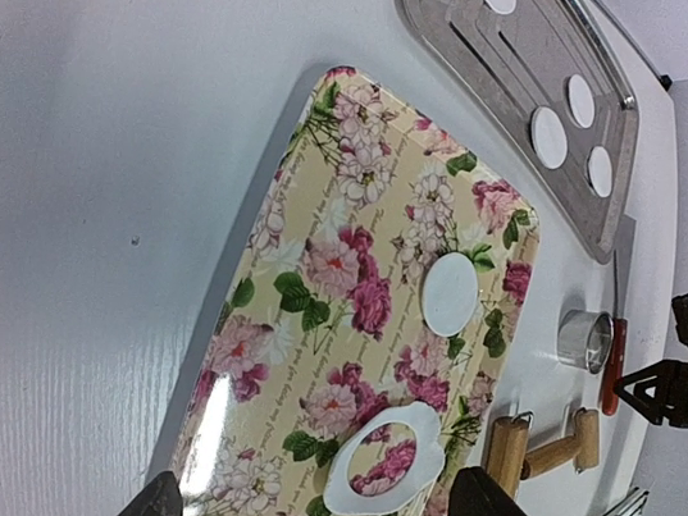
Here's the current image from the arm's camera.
If the robot grabbed the wooden rolling pin at column 545, row 452 when it meant to grab the leftover dough at column 391, row 456, did it err to the right or left?
[A] left
[B] right
[B] right
Scanning the image like a line of English text, which would you come to first, the wooden rolling pin at column 545, row 452 or the leftover dough at column 391, row 456?
[A] the wooden rolling pin
[B] the leftover dough
[B] the leftover dough
